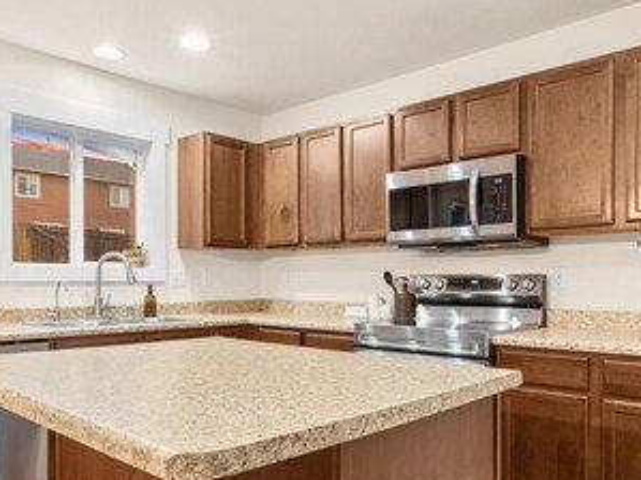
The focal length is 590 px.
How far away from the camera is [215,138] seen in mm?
4336

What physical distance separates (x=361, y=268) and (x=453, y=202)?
1.11 meters

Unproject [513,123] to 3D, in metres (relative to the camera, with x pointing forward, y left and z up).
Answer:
(3.11, -1.01, 0.60)

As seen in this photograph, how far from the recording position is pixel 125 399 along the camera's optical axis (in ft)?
3.37

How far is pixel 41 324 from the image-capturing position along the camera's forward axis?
3.34 m

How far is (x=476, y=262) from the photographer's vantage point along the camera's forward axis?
3553 millimetres

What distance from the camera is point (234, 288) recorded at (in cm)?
474

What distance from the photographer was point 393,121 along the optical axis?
12.3 feet

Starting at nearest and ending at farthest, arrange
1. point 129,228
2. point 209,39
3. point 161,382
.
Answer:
point 161,382 → point 209,39 → point 129,228

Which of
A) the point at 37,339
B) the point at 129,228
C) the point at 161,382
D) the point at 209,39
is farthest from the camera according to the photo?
the point at 129,228

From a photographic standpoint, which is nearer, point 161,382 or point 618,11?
point 161,382

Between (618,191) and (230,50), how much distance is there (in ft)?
7.67

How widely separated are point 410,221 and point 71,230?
217cm

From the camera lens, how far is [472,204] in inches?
125

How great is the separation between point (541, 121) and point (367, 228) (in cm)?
128

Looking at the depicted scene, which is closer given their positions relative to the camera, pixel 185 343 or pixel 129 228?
pixel 185 343

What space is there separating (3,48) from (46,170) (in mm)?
728

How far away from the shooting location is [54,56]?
3.78m

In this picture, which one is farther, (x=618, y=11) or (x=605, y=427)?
(x=618, y=11)

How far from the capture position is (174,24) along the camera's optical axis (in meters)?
3.31

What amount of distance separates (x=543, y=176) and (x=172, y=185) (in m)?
2.61

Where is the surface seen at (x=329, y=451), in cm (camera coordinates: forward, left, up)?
(97, -1, -36)

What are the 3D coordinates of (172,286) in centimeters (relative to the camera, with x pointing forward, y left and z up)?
(431, 108, -35)
